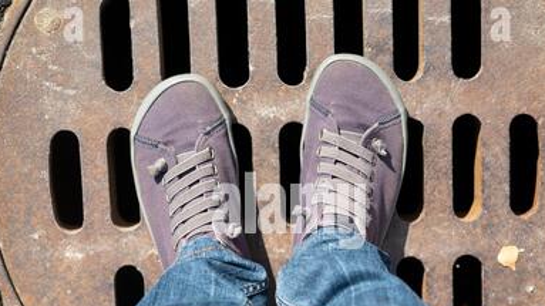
Input: Planning a pinch grasp on the purple sneaker at (x=187, y=167): how wide is it? I need it in m.
Output: 0.11 metres
Input: The purple sneaker at (x=187, y=167) is how far from the camera? I need it in m.
Output: 1.27 metres
